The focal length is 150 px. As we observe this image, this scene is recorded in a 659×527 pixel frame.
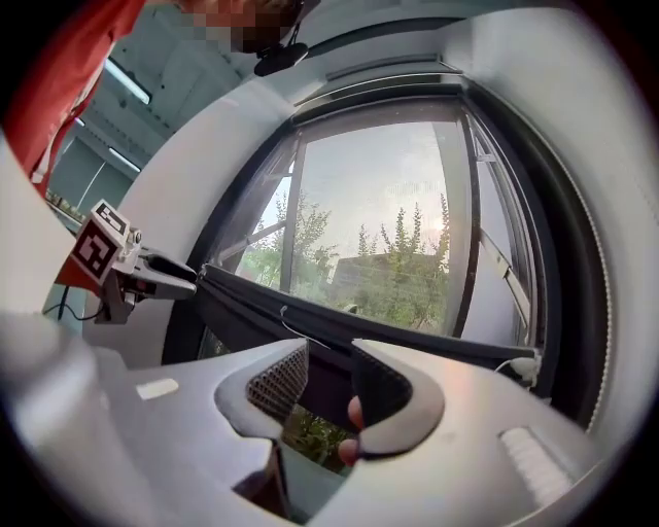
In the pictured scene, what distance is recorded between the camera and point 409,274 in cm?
47.3

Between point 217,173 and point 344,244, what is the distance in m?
0.494

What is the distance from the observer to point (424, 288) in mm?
448

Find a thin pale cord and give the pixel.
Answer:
(283,322)

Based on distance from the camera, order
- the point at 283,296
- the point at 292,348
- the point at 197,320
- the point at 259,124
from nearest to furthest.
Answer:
the point at 292,348 → the point at 283,296 → the point at 197,320 → the point at 259,124

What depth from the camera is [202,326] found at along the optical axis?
1.252ft

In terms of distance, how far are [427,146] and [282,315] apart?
0.664m

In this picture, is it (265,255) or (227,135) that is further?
(265,255)

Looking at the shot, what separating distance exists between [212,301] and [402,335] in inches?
14.51

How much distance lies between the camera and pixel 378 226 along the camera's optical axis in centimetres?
51.7

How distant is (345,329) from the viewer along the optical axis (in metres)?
0.163

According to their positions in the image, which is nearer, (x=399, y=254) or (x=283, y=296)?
(x=283, y=296)

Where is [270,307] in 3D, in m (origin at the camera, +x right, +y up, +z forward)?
(-0.084, -0.065, 0.220)

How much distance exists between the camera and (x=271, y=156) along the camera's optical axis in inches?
20.03

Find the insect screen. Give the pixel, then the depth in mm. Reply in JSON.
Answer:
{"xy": [392, 226], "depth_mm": 495}

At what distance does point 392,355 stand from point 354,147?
27.40 inches

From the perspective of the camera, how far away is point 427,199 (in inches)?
17.20

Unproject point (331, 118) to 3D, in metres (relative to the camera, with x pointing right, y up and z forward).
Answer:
(0.016, 0.588, 0.508)

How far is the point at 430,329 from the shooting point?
429 mm
